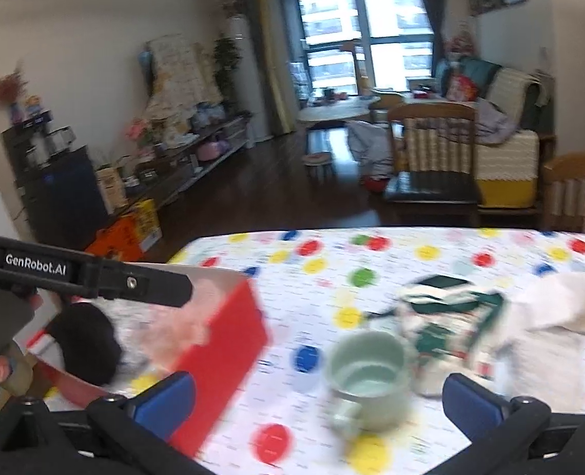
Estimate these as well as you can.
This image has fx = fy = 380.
(1) The point at (190, 137) is how far from the camera?
Solution: 11.8 ft.
(2) What is the depth value of the red box located at (221, 342)?
Solution: 1.3 ft.
